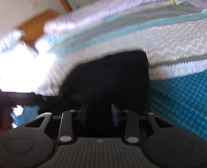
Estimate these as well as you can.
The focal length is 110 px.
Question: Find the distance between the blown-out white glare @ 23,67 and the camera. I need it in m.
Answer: 0.95 m

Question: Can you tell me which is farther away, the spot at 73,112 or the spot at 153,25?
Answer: The spot at 153,25

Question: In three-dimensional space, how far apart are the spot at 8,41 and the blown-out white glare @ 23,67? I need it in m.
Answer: 0.33 m

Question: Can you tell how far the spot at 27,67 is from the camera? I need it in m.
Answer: 0.99 m

